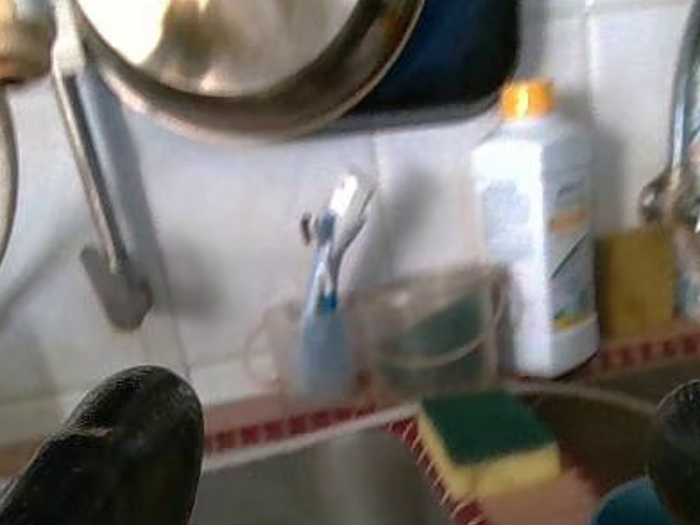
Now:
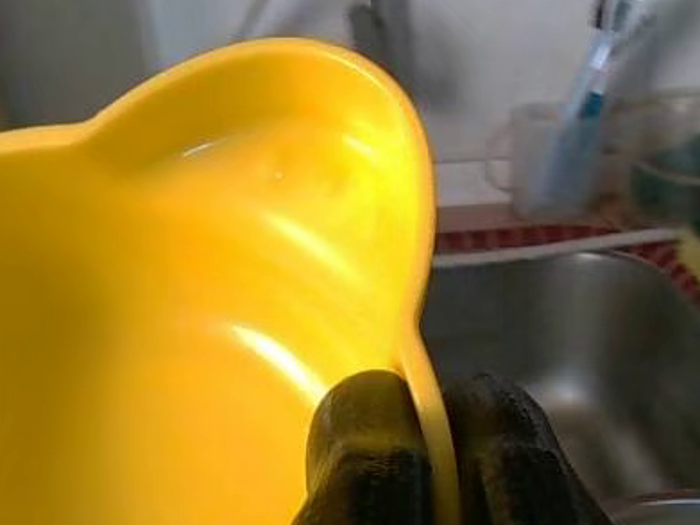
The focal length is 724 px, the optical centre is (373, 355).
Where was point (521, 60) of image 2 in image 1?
[269, 265]
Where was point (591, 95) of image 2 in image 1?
[323, 296]
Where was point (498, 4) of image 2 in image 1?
[237, 222]
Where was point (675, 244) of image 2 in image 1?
[416, 421]
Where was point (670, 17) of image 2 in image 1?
[394, 214]
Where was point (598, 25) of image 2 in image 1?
[307, 243]
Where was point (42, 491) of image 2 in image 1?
out of view
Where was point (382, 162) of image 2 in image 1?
out of view
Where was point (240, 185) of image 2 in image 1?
out of view
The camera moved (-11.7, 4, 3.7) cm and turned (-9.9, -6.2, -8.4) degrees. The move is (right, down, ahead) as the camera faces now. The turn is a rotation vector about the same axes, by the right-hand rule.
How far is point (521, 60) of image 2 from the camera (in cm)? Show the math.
In image 1: (269, 265)
Lens distortion: small
With the camera's turn undone = (269, 265) rotated by (9.9, 6.2, 8.4) degrees = (369, 126)
Disparity in x = 369 − 521 = -152 px
Pixels from centre = 369 − 373 = -4 px
Depth = (focal length × move right − pixels from centre × move ahead) ÷ disparity = (724 × (-11.7) − (-4) × 3.7) ÷ (-152) = (-8470.8 − (-14.8)) ÷ (-152) = -8456 ÷ (-152) = 55.6 cm
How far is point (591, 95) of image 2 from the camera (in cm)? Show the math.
In image 1: (323, 296)
Lens distortion: small
With the camera's turn undone = (323, 296) rotated by (9.9, 6.2, 8.4) degrees = (420, 166)
Disparity in x = 420 − 591 = -171 px
Pixels from centre = 420 − 373 = 47 px
Depth = (focal length × move right − pixels from centre × move ahead) ÷ disparity = (724 × (-11.7) − 47 × 3.7) ÷ (-171) = (-8470.8 − 173.9) ÷ (-171) = -8644.7 ÷ (-171) = 50.6 cm
